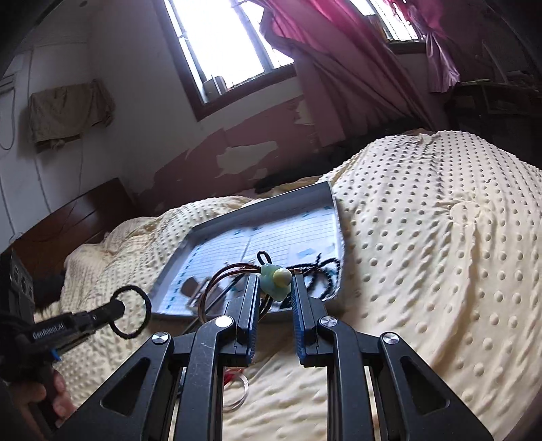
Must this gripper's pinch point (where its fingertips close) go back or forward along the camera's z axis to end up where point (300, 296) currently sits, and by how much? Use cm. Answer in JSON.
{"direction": "back", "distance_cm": 3.5}

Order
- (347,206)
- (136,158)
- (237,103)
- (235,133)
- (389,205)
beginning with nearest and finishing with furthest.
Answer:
1. (389,205)
2. (347,206)
3. (237,103)
4. (235,133)
5. (136,158)

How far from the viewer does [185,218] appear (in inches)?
22.67

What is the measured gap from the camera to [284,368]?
167mm

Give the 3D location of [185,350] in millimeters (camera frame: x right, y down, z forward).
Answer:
(-32, 45, 64)

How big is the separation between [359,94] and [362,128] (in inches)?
6.95

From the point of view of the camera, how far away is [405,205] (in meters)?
0.248

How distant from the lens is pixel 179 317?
26.0 centimetres

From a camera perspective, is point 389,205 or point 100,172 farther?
point 100,172

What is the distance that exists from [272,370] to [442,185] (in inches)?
13.71

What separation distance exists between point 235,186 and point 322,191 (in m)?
0.954

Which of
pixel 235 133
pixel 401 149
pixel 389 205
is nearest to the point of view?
pixel 389 205

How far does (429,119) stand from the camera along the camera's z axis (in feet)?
2.200

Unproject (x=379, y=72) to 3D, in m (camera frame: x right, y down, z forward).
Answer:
(0.499, -0.723, 0.663)

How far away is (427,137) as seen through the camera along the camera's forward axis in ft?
1.272

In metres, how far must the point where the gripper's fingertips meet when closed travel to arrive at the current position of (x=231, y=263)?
0.237

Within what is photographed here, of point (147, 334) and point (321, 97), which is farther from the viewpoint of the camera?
point (321, 97)

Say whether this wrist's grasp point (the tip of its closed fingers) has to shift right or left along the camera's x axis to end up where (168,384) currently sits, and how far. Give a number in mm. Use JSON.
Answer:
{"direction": "left", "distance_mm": 36}

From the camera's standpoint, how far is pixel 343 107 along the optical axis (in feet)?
2.832

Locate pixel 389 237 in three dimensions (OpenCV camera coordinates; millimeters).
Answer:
(145, 11, 228)

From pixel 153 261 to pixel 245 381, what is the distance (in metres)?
0.405

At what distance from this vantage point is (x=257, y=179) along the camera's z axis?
1197 millimetres

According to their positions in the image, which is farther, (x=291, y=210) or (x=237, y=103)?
(x=237, y=103)

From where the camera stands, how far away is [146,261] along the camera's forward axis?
47.3 cm

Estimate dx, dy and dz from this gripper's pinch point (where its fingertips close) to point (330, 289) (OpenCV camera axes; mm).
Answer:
(64, 31, 94)

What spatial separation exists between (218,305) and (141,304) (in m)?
0.210

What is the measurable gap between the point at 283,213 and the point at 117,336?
16.10 inches
